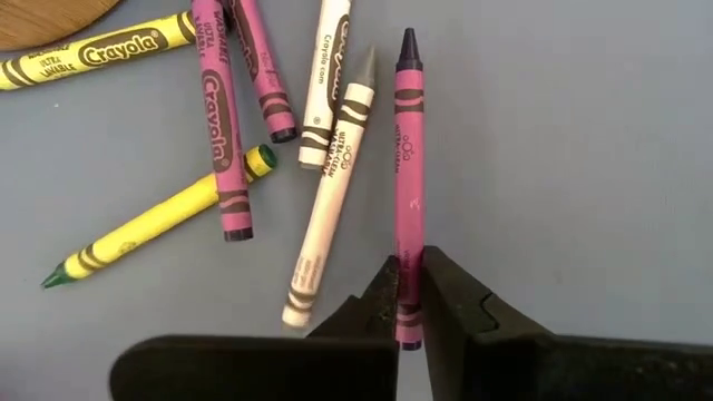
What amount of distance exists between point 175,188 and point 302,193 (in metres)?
0.043

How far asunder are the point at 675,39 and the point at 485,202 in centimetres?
7.2

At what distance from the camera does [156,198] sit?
0.121 meters

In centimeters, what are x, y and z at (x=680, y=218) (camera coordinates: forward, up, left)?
(10.8, -0.4, -9.7)

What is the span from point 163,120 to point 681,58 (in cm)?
16.0

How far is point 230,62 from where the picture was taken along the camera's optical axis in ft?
0.344

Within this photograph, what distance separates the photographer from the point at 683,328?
110mm

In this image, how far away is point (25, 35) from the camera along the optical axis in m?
0.112

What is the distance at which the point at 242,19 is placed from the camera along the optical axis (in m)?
0.106

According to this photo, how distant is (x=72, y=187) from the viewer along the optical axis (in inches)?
4.83

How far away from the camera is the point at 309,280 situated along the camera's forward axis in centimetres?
11.0

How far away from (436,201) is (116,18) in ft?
0.392

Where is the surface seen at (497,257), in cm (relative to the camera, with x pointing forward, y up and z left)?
(11.3, -1.7, -4.3)

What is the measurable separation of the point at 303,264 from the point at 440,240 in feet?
0.142

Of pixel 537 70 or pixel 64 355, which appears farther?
pixel 64 355

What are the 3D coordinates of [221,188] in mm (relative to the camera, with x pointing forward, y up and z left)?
(104, 4, 40)

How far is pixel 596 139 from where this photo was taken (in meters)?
0.108

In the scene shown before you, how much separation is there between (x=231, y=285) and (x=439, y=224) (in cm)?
7.2

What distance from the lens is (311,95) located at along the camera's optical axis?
0.347 feet
